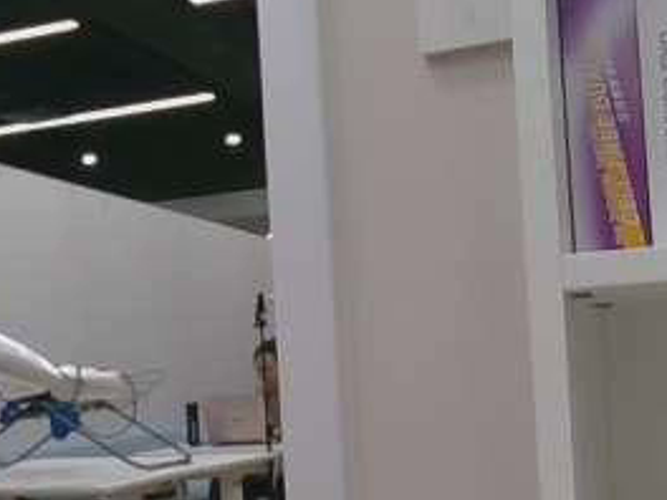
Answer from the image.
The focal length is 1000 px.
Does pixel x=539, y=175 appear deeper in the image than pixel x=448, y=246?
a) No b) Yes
a) No
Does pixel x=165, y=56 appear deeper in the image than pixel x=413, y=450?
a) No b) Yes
b) Yes
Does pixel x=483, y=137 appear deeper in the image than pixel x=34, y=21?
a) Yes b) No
b) No
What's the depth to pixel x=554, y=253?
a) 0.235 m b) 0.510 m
b) 0.510 m
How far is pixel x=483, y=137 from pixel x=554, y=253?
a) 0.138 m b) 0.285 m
b) 0.285 m
